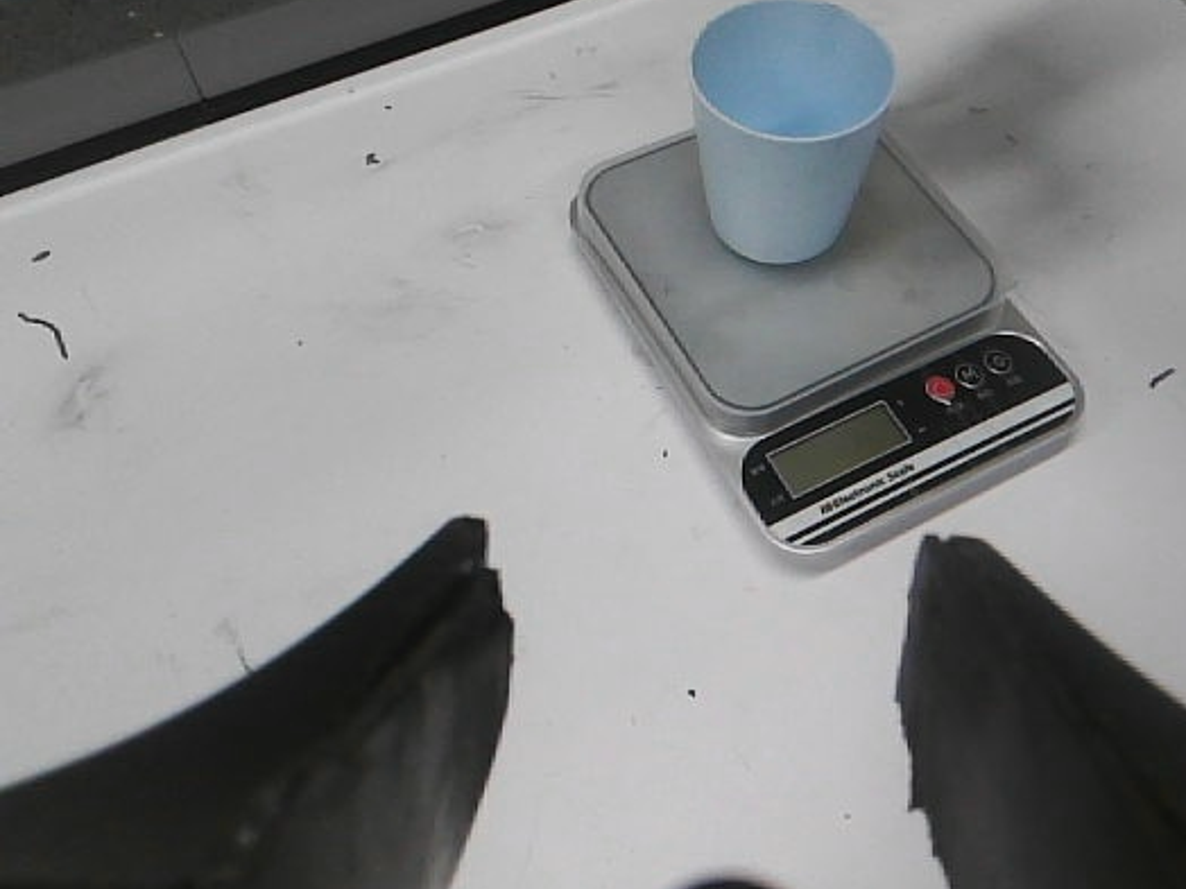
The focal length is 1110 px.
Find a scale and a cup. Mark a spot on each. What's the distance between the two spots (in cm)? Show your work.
Scale: pixel (867, 383), depth ≈ 43.7 cm
Cup: pixel (793, 73), depth ≈ 43.5 cm
Gap in the image plane ≈ 12.5 cm
Depth gap = 43.7 − 43.5 = 0.2 cm
Total distance = √(gap in the image plane² + depth gap²) = √(12.5² + 0.2²) = 12.5 cm
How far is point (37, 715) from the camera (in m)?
0.38
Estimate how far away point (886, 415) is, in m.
0.43
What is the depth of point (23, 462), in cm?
43.3
